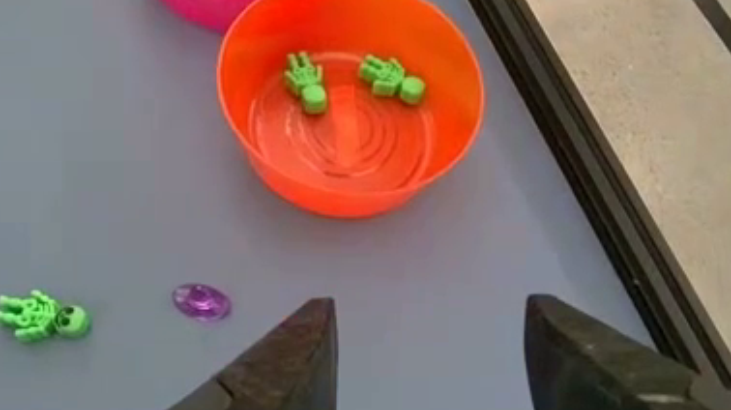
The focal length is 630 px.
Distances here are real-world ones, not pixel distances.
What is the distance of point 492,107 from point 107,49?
0.660 feet

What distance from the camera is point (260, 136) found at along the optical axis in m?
0.30

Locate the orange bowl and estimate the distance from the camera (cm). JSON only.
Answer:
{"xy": [354, 86], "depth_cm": 32.8}

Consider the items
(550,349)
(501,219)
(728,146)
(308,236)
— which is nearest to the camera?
(550,349)

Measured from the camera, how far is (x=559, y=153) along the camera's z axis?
1.083 ft

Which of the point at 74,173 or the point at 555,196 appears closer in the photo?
the point at 74,173

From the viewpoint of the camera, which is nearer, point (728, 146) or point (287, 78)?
point (287, 78)

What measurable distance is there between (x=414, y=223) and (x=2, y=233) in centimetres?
18.3

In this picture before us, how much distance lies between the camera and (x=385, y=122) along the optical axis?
1.054 feet

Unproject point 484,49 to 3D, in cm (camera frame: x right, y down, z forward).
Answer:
(6.7, -8.8, 35.8)

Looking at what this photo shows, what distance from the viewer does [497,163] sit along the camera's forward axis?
12.84 inches

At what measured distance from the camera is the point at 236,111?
289mm

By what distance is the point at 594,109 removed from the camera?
1416 millimetres

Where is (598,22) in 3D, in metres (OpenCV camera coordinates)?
(0.569, -0.445, 1.538)

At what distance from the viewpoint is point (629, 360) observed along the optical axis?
3.04 inches

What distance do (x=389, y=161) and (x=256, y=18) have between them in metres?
0.09

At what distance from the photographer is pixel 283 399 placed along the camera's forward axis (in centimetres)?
6.9

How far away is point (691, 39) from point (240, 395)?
1.76 m
